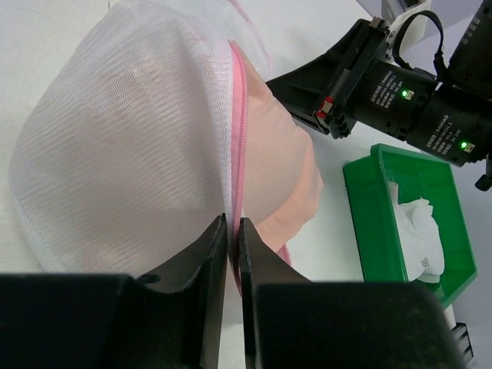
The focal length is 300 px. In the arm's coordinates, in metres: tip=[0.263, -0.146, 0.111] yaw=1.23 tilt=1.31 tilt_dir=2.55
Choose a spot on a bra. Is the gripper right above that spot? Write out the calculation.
Bra: pixel (280, 165)
Where the gripper would land: (141, 243)
Error right in the image ~ 0.035 m
Error up in the image ~ 0.041 m
Image right, in the arm's axes = (cos(yaw), sin(yaw)) = (cos(1.23), sin(1.23)) = (0.334, 0.942)
Image up, in the arm's axes = (-sin(yaw), cos(yaw)) = (-0.942, 0.334)
Move = error right * image right + error up * image up = 0.035 * (0.334, 0.942) + 0.041 * (-0.942, 0.334) = (-0.027, 0.047) m
Target = tip + move = (0.263, -0.146) + (-0.027, 0.047) = (0.236, -0.099) m
Distance to move = sqrt((-0.027)**2 + 0.047**2) = 0.054 m
Lined up (within 0.02 m)? 0.054 >= 0.02, so no
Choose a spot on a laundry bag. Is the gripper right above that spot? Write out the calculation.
Laundry bag: pixel (131, 146)
Where the gripper would land: (141, 243)
Error right in the image ~ -0.048 m
Error up in the image ~ 0.033 m
Image right, in the arm's axes = (cos(yaw), sin(yaw)) = (cos(1.23), sin(1.23)) = (0.334, 0.942)
Image up, in the arm's axes = (-sin(yaw), cos(yaw)) = (-0.942, 0.334)
Move = error right * image right + error up * image up = -0.048 * (0.334, 0.942) + 0.033 * (-0.942, 0.334) = (-0.047, -0.034) m
Target = tip + move = (0.263, -0.146) + (-0.047, -0.034) = (0.216, -0.180) m
Distance to move = sqrt((-0.047)**2 + (-0.034)**2) = 0.058 m
Lined up (within 0.02 m)? 0.058 >= 0.02, so no
